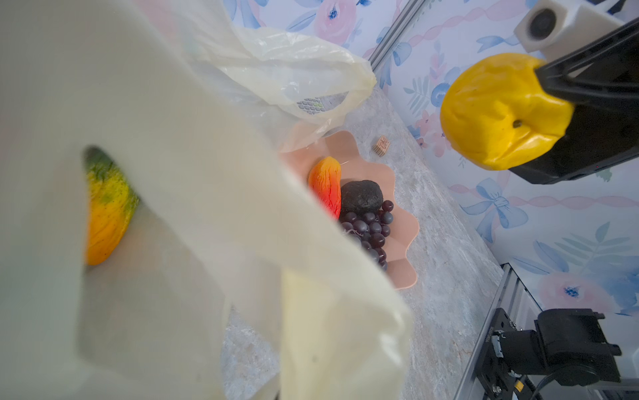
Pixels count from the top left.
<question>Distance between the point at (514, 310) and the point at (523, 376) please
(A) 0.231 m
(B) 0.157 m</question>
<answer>B</answer>
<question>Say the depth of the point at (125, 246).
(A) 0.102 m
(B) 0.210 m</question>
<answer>B</answer>
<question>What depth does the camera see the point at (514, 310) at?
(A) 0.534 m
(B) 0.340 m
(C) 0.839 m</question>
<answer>A</answer>
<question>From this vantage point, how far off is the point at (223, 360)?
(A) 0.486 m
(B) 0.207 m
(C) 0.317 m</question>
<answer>B</answer>
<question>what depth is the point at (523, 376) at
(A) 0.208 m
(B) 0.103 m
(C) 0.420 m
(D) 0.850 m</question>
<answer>C</answer>
